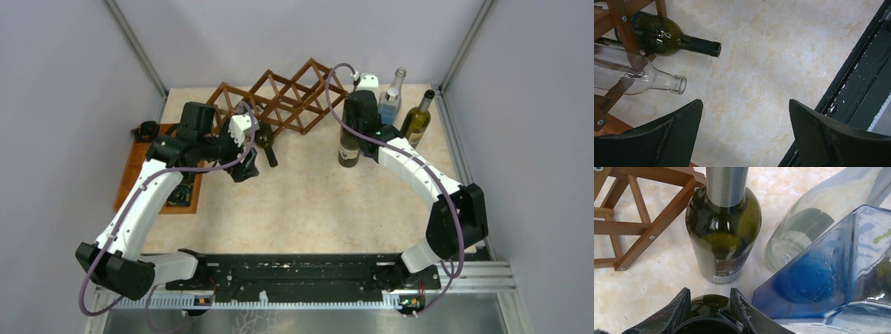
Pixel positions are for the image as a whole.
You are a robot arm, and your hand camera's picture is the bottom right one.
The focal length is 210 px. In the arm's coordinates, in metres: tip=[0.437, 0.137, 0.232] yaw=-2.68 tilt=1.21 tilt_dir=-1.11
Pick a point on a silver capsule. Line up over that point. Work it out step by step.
Silver capsule: pixel (727, 178)
Going straight down, the gripper lands at: (715, 317)
Error right in the picture ≈ 0.011 m
Error up in the picture ≈ 0.062 m
Picture right, in the arm's axes = (cos(yaw), sin(yaw)) = (cos(-2.68), sin(-2.68)) = (-0.895, -0.445)
Picture up, in the arm's axes = (-sin(yaw), cos(yaw)) = (0.445, -0.895)
Move = error right × picture right + error up × picture up = 0.011 × (-0.895, -0.445) + 0.062 × (0.445, -0.895) = (0.018, -0.060) m
Target = tip + move = (0.437, 0.137) + (0.018, -0.060) = (0.455, 0.077) m
Length of the move = √(0.018² + (-0.060)²) = 0.063 m
Lined up before moving (within 0.02 m)? 0.063 ≥ 0.02, so no
